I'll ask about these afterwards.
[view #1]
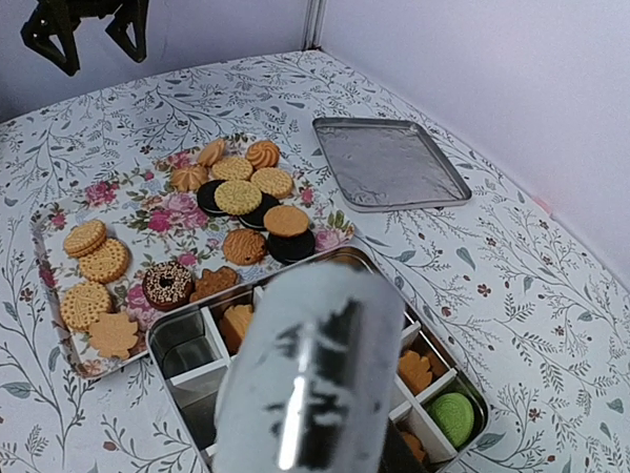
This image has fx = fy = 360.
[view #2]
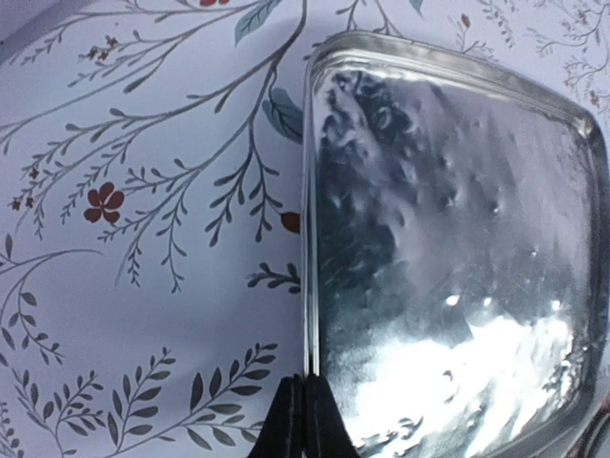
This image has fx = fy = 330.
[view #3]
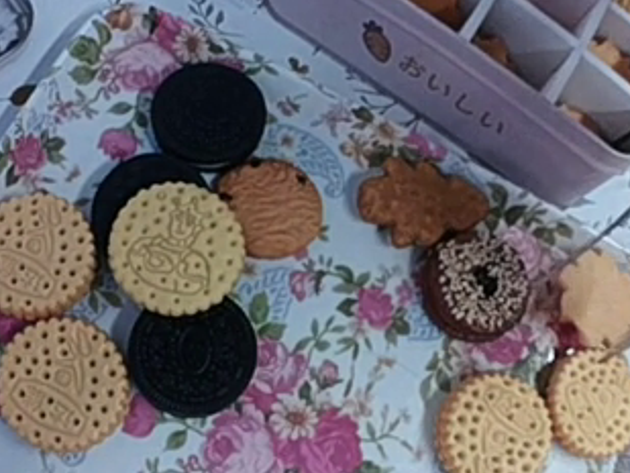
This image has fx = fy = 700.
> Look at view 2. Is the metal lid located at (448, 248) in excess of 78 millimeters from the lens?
Yes
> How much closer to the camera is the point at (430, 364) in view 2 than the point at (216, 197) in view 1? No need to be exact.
232 millimeters
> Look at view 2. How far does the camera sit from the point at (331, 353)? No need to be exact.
~105 millimeters
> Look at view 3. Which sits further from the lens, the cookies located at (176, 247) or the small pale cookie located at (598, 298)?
The small pale cookie
